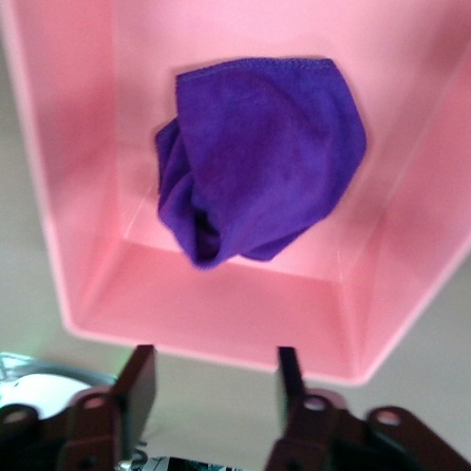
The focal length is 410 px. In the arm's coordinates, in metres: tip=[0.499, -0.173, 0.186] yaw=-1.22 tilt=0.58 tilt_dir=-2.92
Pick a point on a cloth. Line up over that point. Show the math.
Cloth: pixel (259, 186)
Going straight down, the gripper lands at: (244, 174)
Gap right in the picture ≈ 0.010 m
Gap up in the picture ≈ -0.007 m
Picture right, in the arm's axes = (cos(yaw), sin(yaw)) = (cos(-1.22), sin(-1.22)) = (0.344, -0.939)
Picture up, in the arm's axes = (-sin(yaw), cos(yaw)) = (0.939, 0.344)
Move = gap right · picture right + gap up · picture up = 0.010 · (0.344, -0.939) + (-0.007) · (0.939, 0.344) = (-0.003, -0.012) m
Goal = tip + move = (0.499, -0.173) + (-0.003, -0.012) = (0.496, -0.185) m
Distance to move = √((-0.003)² + (-0.012)²) = 0.012 m
Lined up to begin with (within 0.02 m)? 0.012 < 0.02, so yes
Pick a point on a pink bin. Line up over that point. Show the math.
Pink bin: pixel (222, 335)
Going straight down, the gripper lands at: (244, 174)
Gap right in the picture ≈ -0.016 m
Gap up in the picture ≈ -0.141 m
Picture right, in the arm's axes = (cos(yaw), sin(yaw)) = (cos(-1.22), sin(-1.22)) = (0.344, -0.939)
Picture up, in the arm's axes = (-sin(yaw), cos(yaw)) = (0.939, 0.344)
Move = gap right · picture right + gap up · picture up = -0.016 · (0.344, -0.939) + (-0.141) · (0.939, 0.344) = (-0.138, -0.033) m
Goal = tip + move = (0.499, -0.173) + (-0.138, -0.033) = (0.361, -0.206) m
Distance to move = √((-0.138)² + (-0.033)²) = 0.142 m
Lined up to begin with (within 0.02 m)? 0.142 ≥ 0.02, so no
